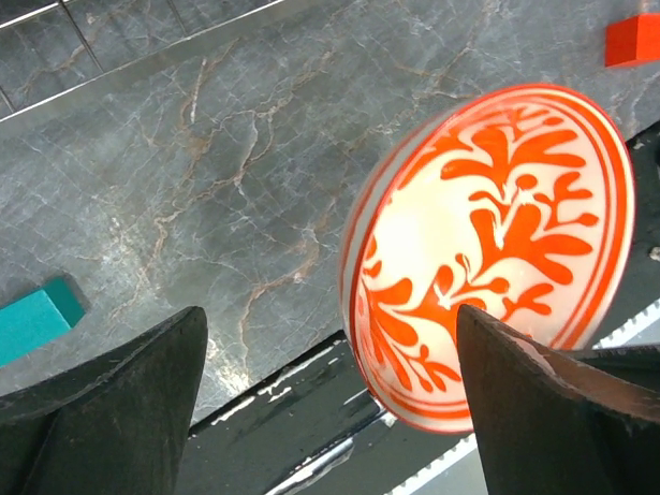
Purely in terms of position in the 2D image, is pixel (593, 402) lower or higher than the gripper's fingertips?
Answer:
Lower.
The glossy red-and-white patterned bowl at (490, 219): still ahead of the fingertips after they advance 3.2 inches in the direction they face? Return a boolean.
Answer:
False
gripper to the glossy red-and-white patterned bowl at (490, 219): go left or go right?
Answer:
Right.
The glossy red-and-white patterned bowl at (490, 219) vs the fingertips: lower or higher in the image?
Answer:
Higher.
